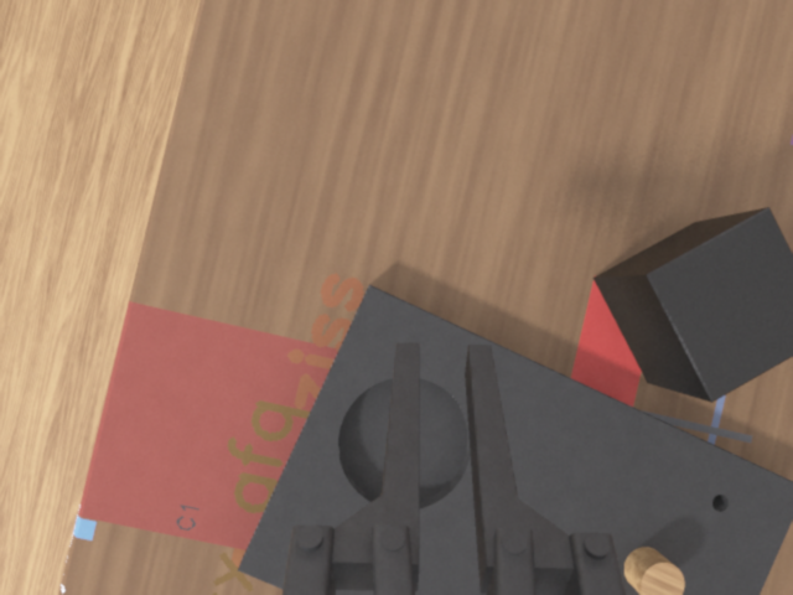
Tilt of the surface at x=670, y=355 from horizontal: 90 deg
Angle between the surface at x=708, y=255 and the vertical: 90 deg
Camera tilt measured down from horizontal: 86 deg
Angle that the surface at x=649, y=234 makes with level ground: 0 deg
